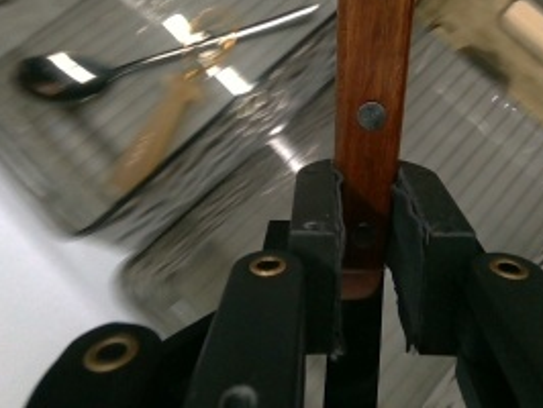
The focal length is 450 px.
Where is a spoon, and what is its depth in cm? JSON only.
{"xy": [62, 76], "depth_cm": 25.2}
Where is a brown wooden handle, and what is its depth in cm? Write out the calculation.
Position in the image: (145, 151)
Opposite edges: (120, 191), (194, 76)
Size in pixels = √((194 − 120)² + (191 − 76)²) = 137 px
True size ≈ 8.3 cm
Depth = focal length × true size ÷ size in pixels = 450 × 8.3 ÷ 137 = 27.3 cm
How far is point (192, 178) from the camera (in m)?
0.227
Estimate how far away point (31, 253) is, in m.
0.240
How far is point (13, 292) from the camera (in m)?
0.234
